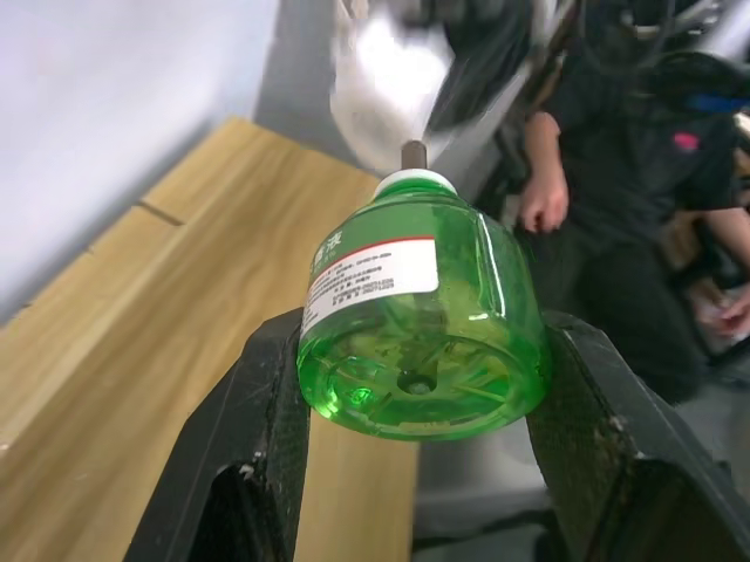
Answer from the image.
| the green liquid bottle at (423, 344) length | 6 cm |
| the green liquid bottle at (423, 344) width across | 4 cm |
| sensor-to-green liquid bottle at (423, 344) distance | 7 cm |
